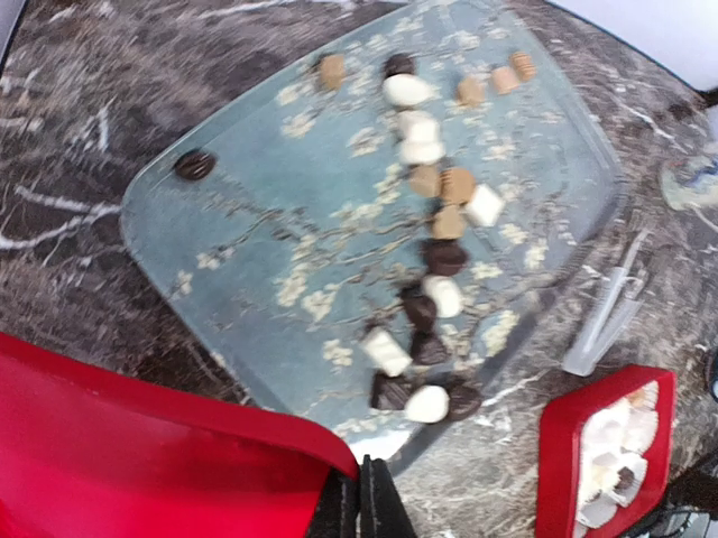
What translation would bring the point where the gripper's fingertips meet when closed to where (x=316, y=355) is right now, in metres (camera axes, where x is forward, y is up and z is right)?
(0.188, -0.009, -0.026)

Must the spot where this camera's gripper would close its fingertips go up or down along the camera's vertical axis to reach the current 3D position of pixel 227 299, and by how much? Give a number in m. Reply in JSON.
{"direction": "up", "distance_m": 0.033}

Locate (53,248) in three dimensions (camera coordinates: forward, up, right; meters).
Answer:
(0.238, 0.017, -0.230)

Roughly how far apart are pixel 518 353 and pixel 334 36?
0.334 meters

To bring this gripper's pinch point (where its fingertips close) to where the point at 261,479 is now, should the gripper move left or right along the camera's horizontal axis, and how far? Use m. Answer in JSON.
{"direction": "left", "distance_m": 0.026}

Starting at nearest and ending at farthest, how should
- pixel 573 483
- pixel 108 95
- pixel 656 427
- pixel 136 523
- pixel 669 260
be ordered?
pixel 136 523 → pixel 108 95 → pixel 573 483 → pixel 656 427 → pixel 669 260

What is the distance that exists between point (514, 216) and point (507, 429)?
201mm

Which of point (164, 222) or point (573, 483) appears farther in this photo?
point (573, 483)

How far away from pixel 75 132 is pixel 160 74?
0.086 meters

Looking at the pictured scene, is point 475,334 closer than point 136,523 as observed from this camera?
No

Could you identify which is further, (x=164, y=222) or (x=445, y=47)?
(x=445, y=47)

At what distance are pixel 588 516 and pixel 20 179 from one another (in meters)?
0.665

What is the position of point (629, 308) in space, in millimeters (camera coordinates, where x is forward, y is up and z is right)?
(379, -46, 339)

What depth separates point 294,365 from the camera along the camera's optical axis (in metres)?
0.276

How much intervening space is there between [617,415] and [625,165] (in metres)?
0.309

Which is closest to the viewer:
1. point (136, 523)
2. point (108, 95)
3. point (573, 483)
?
point (136, 523)

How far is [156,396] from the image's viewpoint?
75 millimetres

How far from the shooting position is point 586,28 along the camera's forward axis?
0.406 meters

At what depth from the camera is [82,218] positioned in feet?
0.807

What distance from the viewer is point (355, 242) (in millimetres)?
292

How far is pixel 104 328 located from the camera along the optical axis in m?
0.247

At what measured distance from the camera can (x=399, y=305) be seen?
0.297 m

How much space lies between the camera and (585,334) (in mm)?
355

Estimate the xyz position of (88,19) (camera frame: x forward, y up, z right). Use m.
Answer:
(0.249, 0.235, -0.245)

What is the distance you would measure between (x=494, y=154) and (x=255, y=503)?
0.334 m

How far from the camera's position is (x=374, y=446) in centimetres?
28.8

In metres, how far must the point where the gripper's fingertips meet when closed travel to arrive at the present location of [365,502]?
0.022
